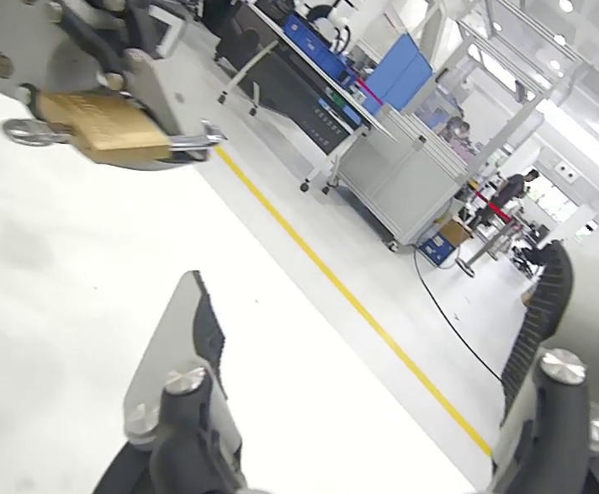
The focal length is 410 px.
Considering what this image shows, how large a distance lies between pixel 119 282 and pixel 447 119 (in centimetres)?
368.3

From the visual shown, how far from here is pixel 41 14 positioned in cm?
18.5

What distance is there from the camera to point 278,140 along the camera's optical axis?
3802 mm

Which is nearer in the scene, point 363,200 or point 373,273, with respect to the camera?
point 373,273

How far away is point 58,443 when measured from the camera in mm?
267

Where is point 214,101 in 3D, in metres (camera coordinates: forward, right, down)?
(3.467, -0.669, -1.201)

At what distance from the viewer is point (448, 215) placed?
392.0 centimetres

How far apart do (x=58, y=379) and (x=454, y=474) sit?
45.6 centimetres

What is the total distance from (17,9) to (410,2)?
718.9 cm

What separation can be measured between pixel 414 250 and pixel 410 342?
68.60 inches

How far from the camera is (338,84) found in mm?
3158

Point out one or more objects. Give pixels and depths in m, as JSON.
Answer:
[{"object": "lock", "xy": [98, 130], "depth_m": 0.191}]

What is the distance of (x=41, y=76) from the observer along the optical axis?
199 millimetres

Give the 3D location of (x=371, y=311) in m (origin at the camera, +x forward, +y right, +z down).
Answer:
(2.479, 0.475, 0.410)

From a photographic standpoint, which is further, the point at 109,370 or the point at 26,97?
the point at 109,370

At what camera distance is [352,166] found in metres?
3.828

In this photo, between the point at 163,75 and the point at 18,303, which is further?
the point at 18,303

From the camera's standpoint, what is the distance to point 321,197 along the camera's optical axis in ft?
11.245
